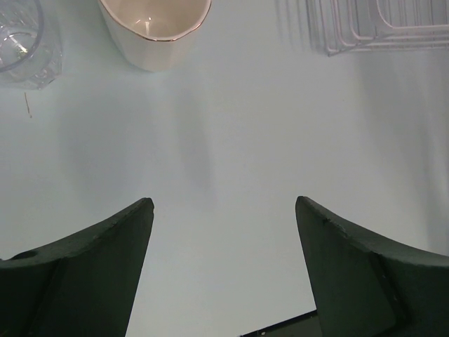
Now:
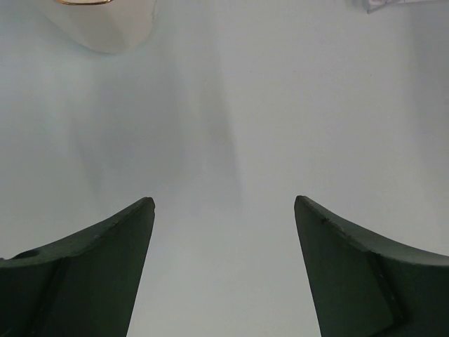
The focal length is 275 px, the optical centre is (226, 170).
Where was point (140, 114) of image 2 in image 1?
[167, 120]
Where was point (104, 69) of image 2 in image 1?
[142, 83]
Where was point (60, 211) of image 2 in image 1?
[98, 193]
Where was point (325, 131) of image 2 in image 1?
[309, 142]
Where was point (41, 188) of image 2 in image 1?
[85, 174]
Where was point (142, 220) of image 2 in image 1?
on the gripper
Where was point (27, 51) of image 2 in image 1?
[86, 66]
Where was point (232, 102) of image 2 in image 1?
[238, 115]
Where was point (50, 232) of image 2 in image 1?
[88, 210]
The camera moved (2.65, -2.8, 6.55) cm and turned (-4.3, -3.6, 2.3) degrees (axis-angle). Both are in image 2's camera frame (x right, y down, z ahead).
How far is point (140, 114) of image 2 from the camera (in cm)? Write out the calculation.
Match in image 1: (167, 120)
Lens distortion: small
With the camera's turn undone = (167, 120) rotated by (4.3, 3.6, -2.3) degrees = (182, 101)
Shift in x = 182 − 140 = 42 px
Pixels from centre = 182 − 226 = -44 px
Depth = (focal length × move right − pixels from centre × move ahead) / shift = (275 × 2.65 − (-44) × 6.55) / 42 = (728.75 − (-288.2)) / 42 = 1016.95 / 42 = 24.2 cm
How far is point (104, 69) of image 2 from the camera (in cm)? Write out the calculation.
Match in image 1: (142, 83)
Lens distortion: small
With the camera's turn undone = (142, 83) rotated by (4.3, 3.6, -2.3) degrees = (155, 65)
Shift in x = 155 − 104 = 51 px
Pixels from centre = 155 − 226 = -71 px
Depth = (focal length × move right − pixels from centre × move ahead) / shift = (275 × 2.65 − (-71) × 6.55) / 51 = (728.75 − (-465.05)) / 51 = 1193.8 / 51 = 23.4 cm
